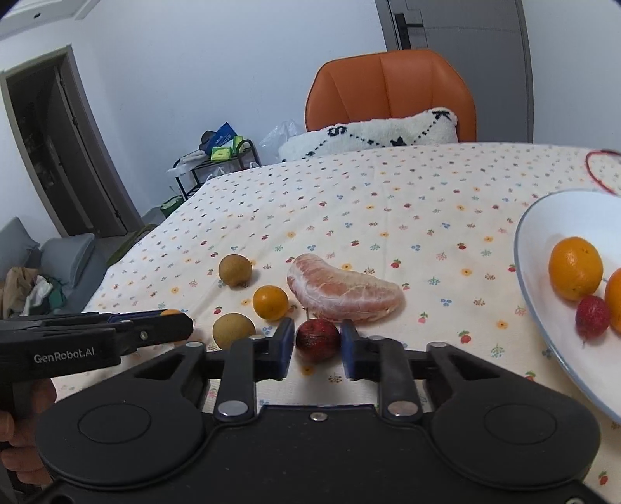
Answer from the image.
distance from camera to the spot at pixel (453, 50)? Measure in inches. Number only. 47.5
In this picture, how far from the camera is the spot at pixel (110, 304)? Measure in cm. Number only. 25.6
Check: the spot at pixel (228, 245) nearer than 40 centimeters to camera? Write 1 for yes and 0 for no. 1
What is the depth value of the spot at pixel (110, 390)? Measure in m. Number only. 0.052
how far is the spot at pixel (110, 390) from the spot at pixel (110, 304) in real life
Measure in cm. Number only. 27.3
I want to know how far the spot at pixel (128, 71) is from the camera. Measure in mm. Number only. 1628
